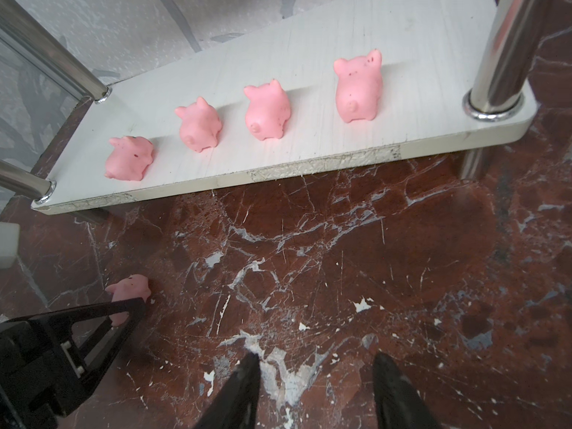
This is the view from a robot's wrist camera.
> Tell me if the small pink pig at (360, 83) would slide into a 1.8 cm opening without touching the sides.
No
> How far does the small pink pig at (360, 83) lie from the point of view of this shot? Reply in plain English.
16.2 cm from the camera.
